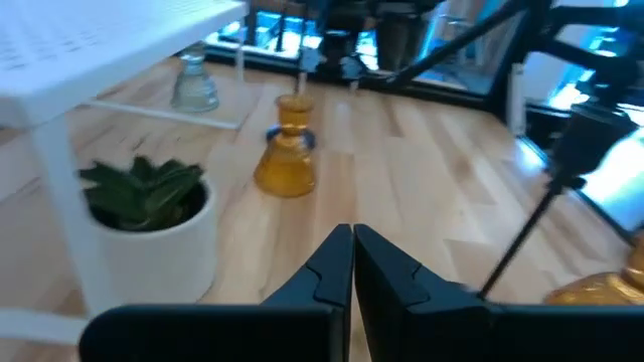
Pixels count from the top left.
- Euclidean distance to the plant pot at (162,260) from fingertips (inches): 5.2
